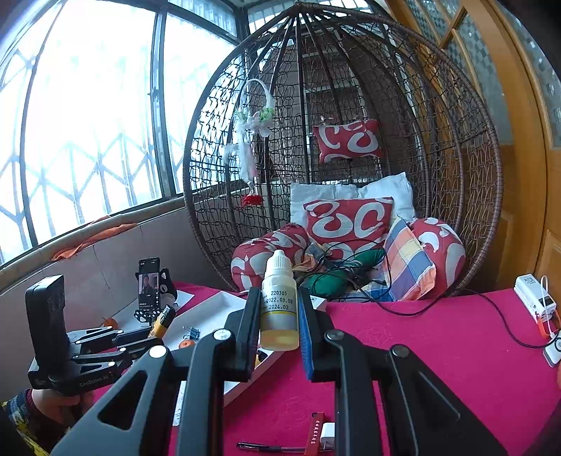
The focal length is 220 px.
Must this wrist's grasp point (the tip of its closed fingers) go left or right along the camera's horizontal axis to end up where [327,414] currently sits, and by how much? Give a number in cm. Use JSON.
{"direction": "right", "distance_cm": 7.1}

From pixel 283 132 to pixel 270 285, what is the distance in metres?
0.977

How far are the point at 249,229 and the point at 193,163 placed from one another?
1.147 ft

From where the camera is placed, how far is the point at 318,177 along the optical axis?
1066 mm

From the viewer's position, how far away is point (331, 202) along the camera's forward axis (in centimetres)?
90.1

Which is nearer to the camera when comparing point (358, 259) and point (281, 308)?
point (281, 308)

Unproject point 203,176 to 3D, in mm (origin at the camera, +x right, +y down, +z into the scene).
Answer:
(-272, -218, 728)

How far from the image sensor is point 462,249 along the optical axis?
387 millimetres

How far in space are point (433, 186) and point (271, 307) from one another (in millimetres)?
873

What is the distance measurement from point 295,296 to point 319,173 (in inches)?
40.44

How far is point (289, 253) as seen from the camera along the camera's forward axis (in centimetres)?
72.7

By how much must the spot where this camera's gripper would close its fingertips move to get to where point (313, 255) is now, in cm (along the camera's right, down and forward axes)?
(12.8, 3.4, 65.7)

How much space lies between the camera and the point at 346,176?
102.5 centimetres

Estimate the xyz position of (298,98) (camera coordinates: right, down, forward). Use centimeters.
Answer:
(9.1, -63.2, 84.1)

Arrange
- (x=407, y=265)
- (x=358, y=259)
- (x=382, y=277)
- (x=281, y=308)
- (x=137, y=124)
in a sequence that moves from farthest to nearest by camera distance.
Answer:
1. (x=137, y=124)
2. (x=358, y=259)
3. (x=382, y=277)
4. (x=407, y=265)
5. (x=281, y=308)

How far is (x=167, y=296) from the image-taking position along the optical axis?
538mm

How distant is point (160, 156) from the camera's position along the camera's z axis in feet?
2.686

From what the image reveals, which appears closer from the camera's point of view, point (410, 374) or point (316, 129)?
point (410, 374)

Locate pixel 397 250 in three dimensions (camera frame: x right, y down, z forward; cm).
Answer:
(35.4, 4.3, 57.2)

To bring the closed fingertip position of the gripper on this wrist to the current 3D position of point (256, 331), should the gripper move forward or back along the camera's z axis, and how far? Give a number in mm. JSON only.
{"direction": "back", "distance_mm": 40}

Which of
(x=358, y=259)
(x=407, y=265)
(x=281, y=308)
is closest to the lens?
(x=281, y=308)

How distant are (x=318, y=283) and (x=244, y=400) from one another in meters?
0.393

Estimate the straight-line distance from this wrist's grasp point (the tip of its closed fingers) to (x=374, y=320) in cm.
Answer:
36.7

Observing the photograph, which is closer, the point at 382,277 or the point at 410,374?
the point at 410,374

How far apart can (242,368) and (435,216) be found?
2.831ft

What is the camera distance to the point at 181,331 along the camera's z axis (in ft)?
1.469

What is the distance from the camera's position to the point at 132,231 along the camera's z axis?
1.989ft
